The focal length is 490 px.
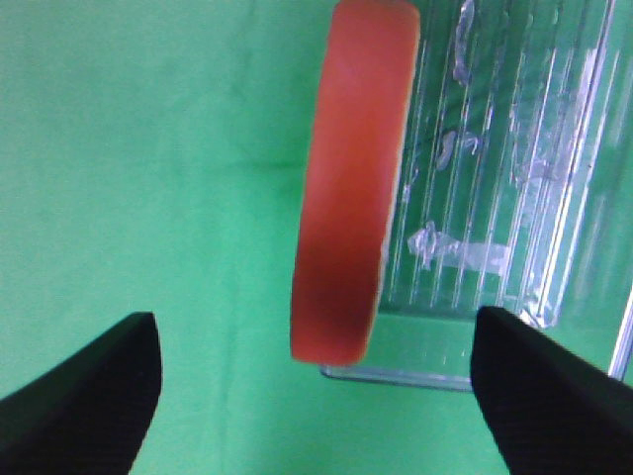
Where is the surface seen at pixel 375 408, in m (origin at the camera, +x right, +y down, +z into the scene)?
(0.035, 0.110, 0.281)

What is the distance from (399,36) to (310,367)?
0.690 ft

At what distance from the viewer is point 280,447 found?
29.1 centimetres

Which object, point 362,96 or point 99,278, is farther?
point 99,278

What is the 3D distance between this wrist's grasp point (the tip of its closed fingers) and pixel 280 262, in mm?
138

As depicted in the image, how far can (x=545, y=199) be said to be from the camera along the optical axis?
243 mm

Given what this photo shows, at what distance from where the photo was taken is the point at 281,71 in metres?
0.231

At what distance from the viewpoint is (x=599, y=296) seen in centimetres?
25.7

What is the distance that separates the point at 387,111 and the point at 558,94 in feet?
0.530

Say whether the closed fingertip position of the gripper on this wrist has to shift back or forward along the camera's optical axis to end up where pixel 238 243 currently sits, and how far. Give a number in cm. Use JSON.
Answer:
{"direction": "forward", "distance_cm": 13.5}

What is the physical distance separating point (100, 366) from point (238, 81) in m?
0.169

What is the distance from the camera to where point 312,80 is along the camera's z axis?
231mm

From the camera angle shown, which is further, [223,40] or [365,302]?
[223,40]

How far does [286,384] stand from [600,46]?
9.15 inches

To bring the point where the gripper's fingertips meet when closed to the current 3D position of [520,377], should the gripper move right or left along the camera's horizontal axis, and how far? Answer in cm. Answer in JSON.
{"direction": "right", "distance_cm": 4.1}

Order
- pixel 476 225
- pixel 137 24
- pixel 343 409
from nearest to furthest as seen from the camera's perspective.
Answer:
pixel 137 24, pixel 476 225, pixel 343 409

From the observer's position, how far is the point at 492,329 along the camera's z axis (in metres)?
0.108

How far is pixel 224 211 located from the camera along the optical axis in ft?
0.823

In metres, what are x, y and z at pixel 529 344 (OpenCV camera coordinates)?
(0.042, 0.025, 0.097)

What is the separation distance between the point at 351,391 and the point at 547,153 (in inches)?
6.45

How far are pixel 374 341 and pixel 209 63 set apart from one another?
16.8cm

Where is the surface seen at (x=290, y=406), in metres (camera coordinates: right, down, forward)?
(-0.014, 0.110, 0.283)

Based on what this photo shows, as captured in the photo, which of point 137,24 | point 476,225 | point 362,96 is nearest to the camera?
point 362,96

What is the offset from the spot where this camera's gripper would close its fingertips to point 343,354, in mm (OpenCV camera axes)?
(7, 3, 2)

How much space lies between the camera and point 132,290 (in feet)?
0.871

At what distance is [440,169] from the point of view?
0.240 m

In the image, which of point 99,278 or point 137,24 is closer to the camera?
point 137,24
